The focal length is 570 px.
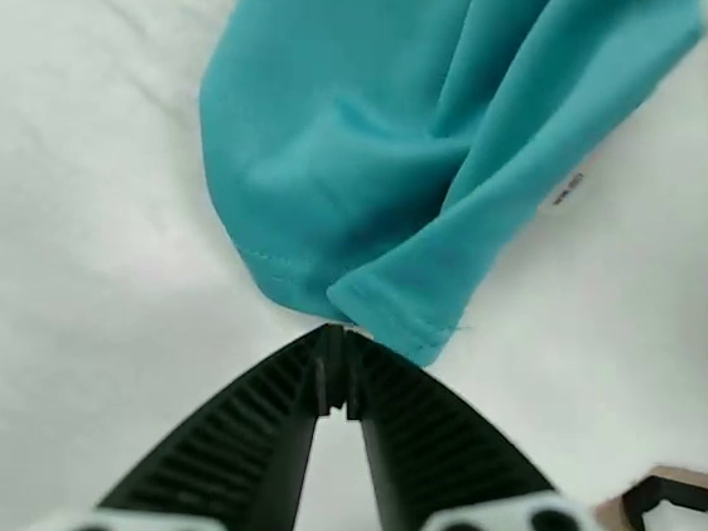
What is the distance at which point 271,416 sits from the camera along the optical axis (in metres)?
0.10

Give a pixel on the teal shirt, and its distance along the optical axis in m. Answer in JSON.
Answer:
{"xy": [386, 125], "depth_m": 0.165}

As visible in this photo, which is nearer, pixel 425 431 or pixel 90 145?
pixel 425 431

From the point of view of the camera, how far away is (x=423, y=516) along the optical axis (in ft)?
0.27

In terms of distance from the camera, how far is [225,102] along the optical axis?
0.538 ft

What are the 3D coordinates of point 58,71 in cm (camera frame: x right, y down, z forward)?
(-8.7, -5.7, 17.1)

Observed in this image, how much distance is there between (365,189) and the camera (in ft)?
0.54

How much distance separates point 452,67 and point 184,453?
11.8 cm

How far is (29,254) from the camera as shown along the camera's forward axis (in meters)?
0.19

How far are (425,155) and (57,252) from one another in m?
0.12

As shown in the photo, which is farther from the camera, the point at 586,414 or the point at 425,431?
the point at 586,414

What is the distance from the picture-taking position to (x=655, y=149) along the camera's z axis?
15.5 cm

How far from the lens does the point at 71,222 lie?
186mm

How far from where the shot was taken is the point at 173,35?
163 millimetres

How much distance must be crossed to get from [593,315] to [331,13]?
0.12 meters

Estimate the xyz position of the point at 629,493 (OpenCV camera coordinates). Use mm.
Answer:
(92, 77, 190)

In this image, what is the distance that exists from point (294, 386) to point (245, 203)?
0.255 ft

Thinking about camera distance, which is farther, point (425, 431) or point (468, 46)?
point (468, 46)
